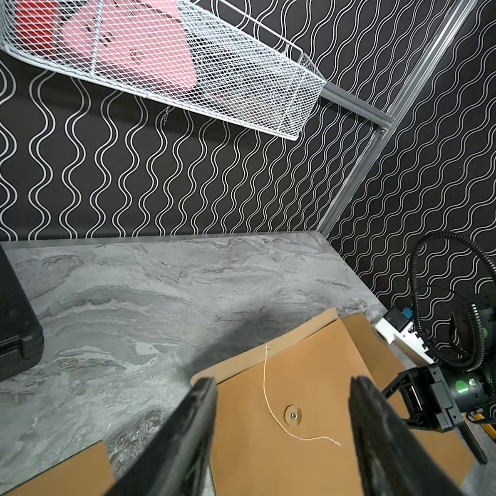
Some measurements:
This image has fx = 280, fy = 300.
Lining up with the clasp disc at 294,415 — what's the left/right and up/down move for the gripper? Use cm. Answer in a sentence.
Correction is 1.1 centimetres to the right and 29.5 centimetres down.
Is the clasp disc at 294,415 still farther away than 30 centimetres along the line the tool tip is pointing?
no
